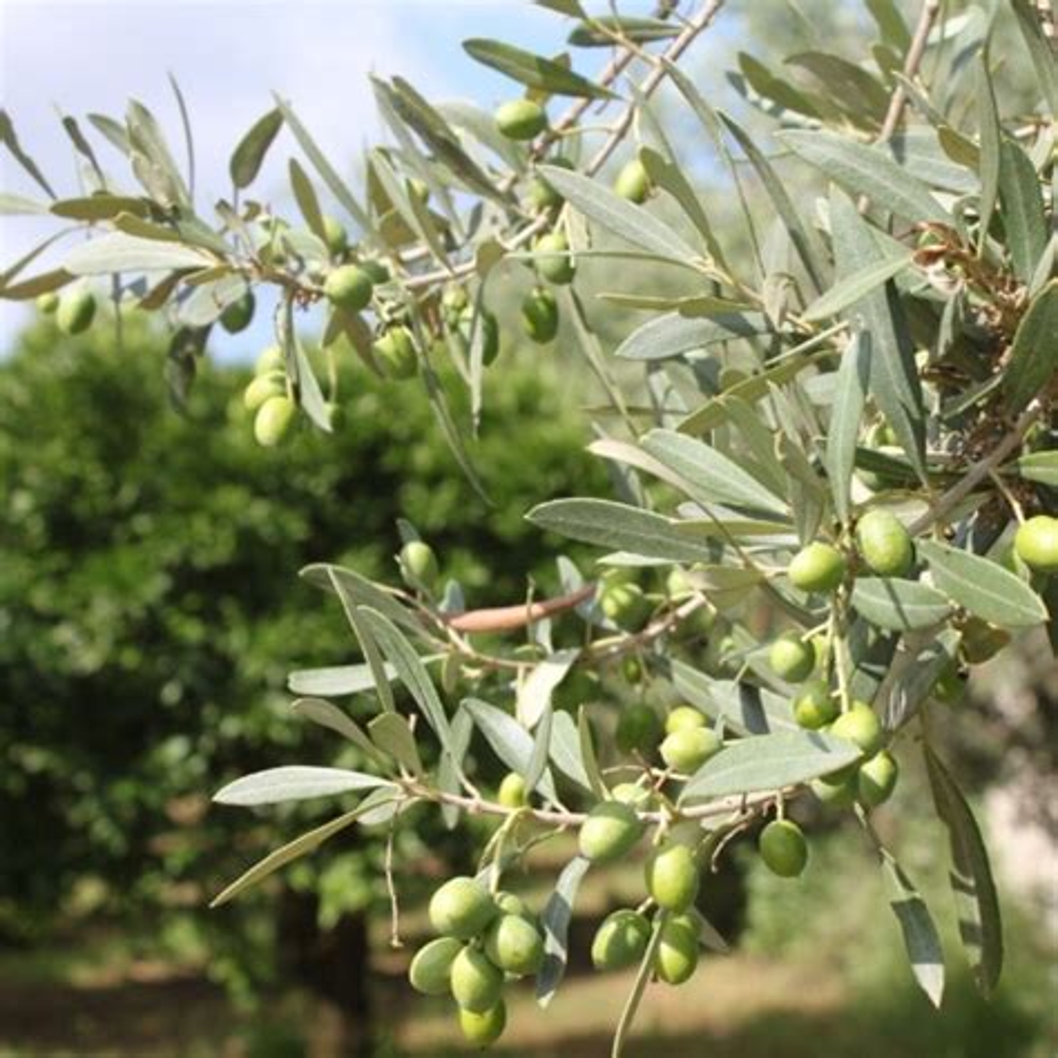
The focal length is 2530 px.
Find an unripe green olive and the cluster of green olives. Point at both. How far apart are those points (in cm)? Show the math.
Unripe green olive: at (476, 980), depth: about 70.0 cm
Cluster of green olives: at (476, 954), depth: about 70.5 cm
Offset across the image: about 0.6 cm
Depth offset = 70.5 - 70.0 = 0.5 cm
Distance = sqrt(offset across the image^2 + depth offset^2) = sqrt(0.6^2 + 0.5^2) = 0.8 cm
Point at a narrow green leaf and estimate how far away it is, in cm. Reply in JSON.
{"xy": [882, 333], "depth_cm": 72.4}
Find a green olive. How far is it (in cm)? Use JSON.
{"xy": [460, 909], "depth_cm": 69.4}
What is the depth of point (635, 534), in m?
0.740
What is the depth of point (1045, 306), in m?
0.693
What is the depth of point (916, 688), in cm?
74.7
